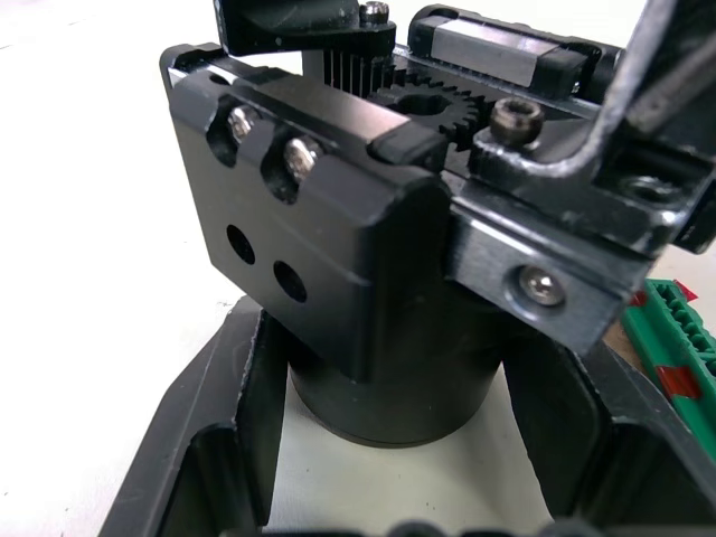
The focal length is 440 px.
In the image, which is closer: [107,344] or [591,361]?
[591,361]

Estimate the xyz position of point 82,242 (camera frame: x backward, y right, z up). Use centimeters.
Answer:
(-12.5, -7.9, 0.7)

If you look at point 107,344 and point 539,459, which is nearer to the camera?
point 539,459

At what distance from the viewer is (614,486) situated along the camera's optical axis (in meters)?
0.061

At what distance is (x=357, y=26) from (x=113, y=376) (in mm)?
86

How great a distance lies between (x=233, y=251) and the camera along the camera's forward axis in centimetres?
6.5

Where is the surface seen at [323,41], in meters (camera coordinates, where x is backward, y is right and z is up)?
(-0.068, -0.006, 0.035)

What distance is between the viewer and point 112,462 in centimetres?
8.5

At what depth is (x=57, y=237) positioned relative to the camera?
126 mm

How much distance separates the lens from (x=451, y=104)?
0.064 meters

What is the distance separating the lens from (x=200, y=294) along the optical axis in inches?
4.51

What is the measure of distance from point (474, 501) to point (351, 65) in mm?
82

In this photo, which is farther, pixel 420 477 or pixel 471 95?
pixel 420 477

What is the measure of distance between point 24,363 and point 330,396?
0.073m

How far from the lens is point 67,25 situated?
25.4cm

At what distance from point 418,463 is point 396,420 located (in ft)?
0.062

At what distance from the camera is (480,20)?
0.073 m

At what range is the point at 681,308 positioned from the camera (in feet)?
0.358

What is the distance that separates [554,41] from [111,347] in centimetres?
10.8

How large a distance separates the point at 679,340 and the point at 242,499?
0.331 feet

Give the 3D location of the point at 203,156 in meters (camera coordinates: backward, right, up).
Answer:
(-0.061, -0.022, 0.015)
